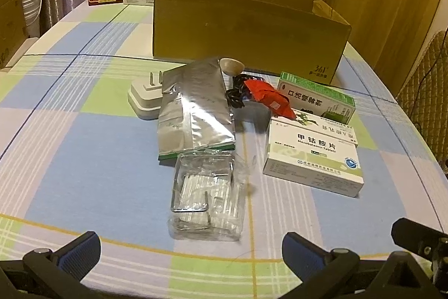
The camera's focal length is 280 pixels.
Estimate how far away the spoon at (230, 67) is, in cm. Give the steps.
Actual size ≈ 3.4 cm
Endpoints: (218, 62), (242, 72)
Size in pixels = √((242 − 218)² + (72 − 62)²) = 26 px
Distance from the camera = focal length × actual size / size in pixels = 280 × 3.4 / 26 = 36.6 cm
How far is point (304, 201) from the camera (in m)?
0.283
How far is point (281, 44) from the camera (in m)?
0.421
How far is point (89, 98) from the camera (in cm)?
37.0
